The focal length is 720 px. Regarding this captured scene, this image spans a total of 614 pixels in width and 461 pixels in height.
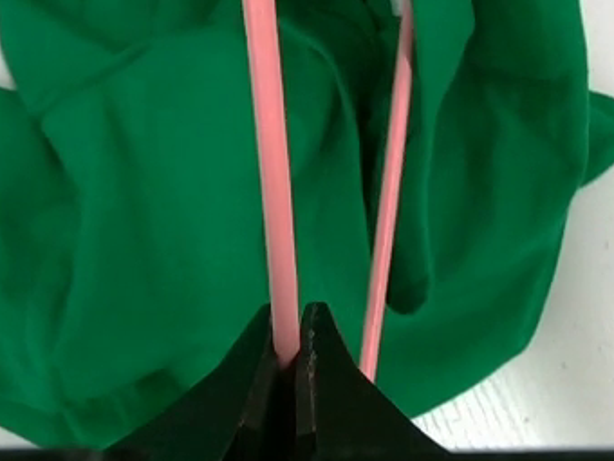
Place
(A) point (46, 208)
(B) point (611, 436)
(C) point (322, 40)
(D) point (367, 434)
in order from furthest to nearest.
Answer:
(B) point (611, 436)
(A) point (46, 208)
(C) point (322, 40)
(D) point (367, 434)

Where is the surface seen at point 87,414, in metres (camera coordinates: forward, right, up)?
(0.258, -0.079, -0.066)

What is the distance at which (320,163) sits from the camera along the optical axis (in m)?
0.24

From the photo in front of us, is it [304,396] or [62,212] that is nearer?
[304,396]

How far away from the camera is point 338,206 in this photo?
236mm

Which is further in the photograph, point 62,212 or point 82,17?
point 82,17

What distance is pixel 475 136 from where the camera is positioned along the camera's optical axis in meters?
0.25

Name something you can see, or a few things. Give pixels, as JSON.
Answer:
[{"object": "hanger", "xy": [259, 62]}]

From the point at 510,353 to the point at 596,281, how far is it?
0.201ft

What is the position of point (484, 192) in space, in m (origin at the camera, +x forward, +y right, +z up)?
(0.249, 0.062, 0.013)

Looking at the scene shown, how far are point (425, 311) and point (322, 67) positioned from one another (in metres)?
0.09

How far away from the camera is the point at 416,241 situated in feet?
0.74

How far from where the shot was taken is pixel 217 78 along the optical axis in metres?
0.24

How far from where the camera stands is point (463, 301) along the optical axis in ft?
0.86

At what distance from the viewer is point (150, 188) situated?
0.25 m

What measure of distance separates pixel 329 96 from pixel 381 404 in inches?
6.21

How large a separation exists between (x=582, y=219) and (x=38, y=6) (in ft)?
0.83

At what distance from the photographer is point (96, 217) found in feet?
0.79
